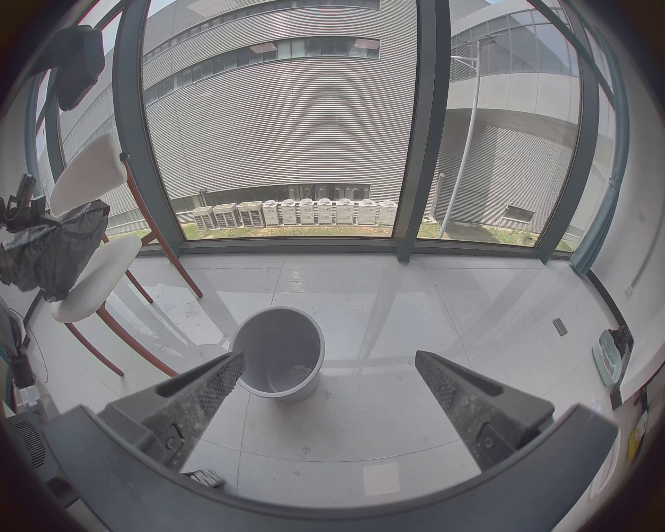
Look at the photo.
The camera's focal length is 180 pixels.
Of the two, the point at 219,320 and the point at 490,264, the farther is the point at 490,264.
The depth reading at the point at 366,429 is 16.8 cm.
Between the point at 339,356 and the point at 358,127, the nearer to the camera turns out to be the point at 339,356.
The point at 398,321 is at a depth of 28.1 cm.
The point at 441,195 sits 36.3 cm from the camera.
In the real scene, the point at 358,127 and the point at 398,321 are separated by 36.4 cm, point to point.
